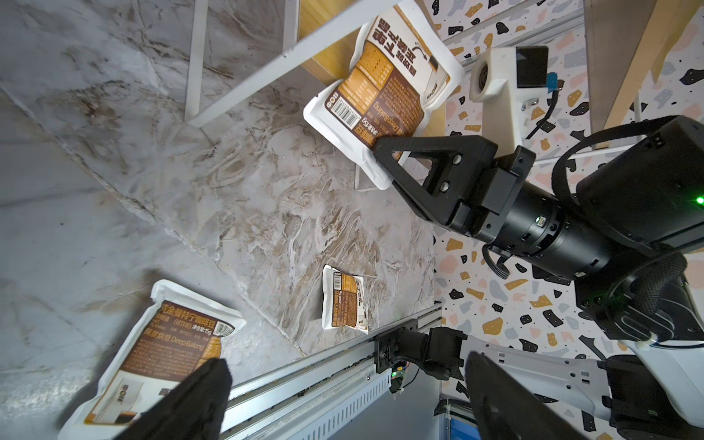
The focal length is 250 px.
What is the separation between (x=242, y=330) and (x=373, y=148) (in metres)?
0.240

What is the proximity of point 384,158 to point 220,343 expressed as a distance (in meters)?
0.227

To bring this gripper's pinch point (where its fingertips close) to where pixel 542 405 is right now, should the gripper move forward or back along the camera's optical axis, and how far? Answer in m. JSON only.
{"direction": "back", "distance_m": 0.030}

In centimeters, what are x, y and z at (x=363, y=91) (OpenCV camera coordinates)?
(1.2, -9.7, 18.6)

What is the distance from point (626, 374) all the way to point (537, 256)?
1.032 ft

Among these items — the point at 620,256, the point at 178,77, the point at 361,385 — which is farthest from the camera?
the point at 361,385

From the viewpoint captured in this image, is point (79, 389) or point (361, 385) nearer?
point (79, 389)

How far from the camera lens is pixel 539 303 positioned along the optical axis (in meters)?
0.668

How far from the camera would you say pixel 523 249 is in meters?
0.197

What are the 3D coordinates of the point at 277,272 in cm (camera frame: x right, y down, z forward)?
(-9.3, 5.4, 32.6)

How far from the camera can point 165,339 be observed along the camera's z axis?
21.0cm

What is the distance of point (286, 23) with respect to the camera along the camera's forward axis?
156 millimetres

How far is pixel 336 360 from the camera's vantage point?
1.354 ft

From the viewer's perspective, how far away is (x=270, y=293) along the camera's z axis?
12.47 inches

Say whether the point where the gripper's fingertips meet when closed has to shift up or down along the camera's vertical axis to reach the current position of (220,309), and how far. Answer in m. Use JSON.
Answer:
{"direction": "down", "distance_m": 0.026}

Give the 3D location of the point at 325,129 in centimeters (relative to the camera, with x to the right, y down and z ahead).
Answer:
(-1.7, -6.9, 18.4)

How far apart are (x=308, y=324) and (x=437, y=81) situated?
32.3 cm

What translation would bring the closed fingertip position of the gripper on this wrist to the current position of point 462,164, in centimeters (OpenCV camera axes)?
(8.5, -9.5, 8.7)

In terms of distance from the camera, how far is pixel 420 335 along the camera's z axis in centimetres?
53.9

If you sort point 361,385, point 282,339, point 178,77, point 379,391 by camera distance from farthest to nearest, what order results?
point 379,391 → point 361,385 → point 282,339 → point 178,77

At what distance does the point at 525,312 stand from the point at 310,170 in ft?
2.294

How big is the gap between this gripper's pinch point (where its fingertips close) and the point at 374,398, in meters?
0.483

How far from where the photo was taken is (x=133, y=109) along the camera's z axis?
0.216 meters

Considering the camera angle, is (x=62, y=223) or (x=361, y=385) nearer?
(x=62, y=223)

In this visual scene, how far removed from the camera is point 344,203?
43.7 cm

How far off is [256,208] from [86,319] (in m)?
0.170

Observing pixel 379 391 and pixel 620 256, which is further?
pixel 379 391
